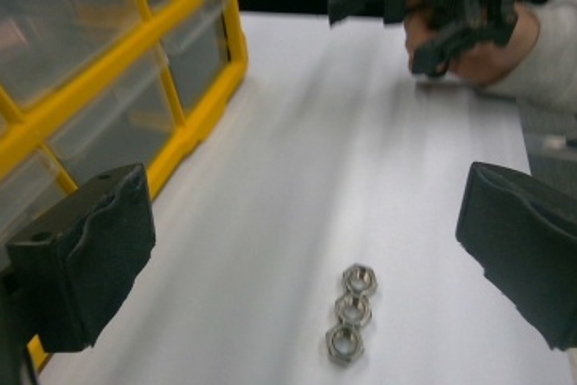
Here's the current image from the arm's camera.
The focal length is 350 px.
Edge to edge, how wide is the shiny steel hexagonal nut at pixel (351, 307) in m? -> Just about 0.022 metres.
